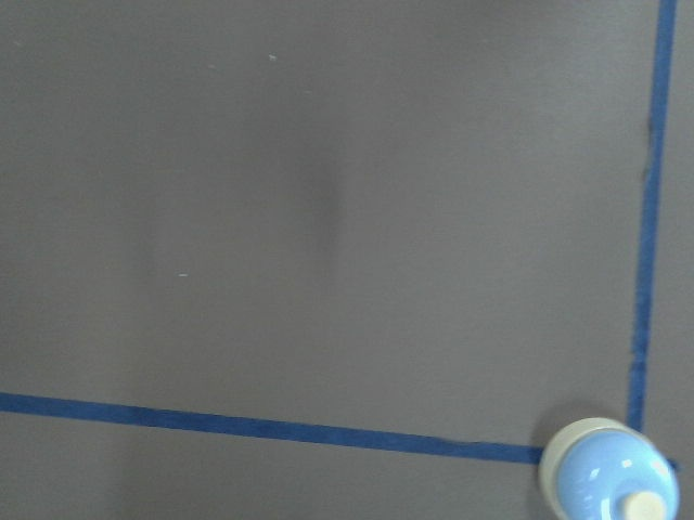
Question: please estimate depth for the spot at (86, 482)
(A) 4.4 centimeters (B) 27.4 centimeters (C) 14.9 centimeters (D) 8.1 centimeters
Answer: B

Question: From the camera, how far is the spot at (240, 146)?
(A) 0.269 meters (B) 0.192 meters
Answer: A

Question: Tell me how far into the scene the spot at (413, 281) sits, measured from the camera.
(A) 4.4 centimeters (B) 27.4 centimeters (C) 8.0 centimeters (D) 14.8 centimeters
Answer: B

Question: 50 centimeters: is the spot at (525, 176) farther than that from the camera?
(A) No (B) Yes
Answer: A

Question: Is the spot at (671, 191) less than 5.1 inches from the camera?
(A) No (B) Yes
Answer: A

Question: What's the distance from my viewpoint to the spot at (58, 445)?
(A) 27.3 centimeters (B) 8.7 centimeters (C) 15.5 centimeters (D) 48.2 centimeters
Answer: A

